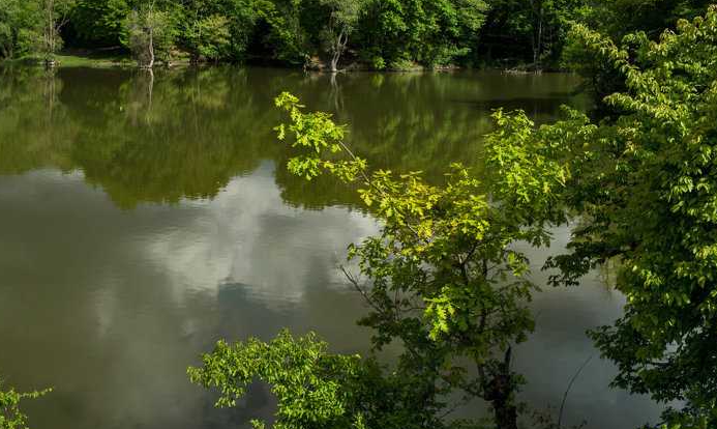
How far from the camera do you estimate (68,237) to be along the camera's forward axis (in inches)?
772

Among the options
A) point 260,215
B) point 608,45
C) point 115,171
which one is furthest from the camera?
point 115,171

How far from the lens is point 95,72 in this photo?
6506 centimetres

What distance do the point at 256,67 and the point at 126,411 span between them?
61026 mm

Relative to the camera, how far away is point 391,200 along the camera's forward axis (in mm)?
9792

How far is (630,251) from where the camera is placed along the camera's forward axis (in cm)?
1000

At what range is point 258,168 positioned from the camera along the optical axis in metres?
28.4

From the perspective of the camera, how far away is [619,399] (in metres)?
11.6

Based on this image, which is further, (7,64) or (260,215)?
(7,64)

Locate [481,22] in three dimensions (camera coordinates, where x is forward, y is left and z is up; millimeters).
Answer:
(69455, -12281, 19104)

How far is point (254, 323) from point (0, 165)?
18.7 metres

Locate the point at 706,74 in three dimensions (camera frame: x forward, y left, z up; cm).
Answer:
(1027, -519, 209)

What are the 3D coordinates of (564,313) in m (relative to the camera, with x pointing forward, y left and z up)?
(14.63, -4.31, -2.06)

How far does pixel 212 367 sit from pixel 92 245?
38.1ft

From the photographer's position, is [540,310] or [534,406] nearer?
[534,406]

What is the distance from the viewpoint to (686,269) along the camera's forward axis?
25.9 feet

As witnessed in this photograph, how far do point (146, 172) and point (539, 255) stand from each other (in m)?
16.3

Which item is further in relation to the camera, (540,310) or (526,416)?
(540,310)

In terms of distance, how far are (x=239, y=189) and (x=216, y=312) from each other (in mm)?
10643

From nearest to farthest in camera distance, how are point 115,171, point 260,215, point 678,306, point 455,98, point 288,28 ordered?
point 678,306
point 260,215
point 115,171
point 455,98
point 288,28

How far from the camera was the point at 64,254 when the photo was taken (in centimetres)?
1834

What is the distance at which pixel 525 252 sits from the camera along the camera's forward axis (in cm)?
1773

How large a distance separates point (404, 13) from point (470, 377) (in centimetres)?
5634
